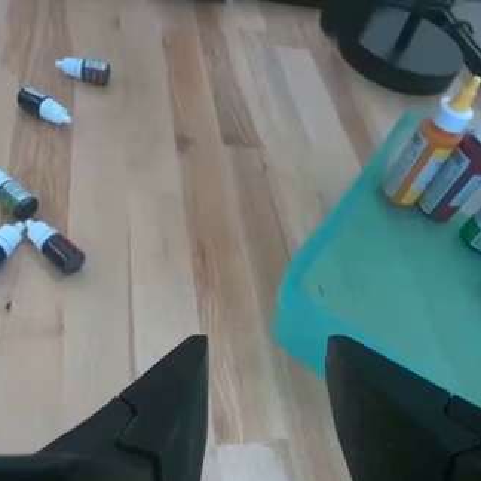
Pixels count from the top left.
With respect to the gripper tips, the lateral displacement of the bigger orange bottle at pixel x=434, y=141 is 15.5cm right.
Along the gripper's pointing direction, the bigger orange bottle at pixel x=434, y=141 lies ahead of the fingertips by 29.4cm.
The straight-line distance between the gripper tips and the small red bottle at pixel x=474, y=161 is 34.4cm.
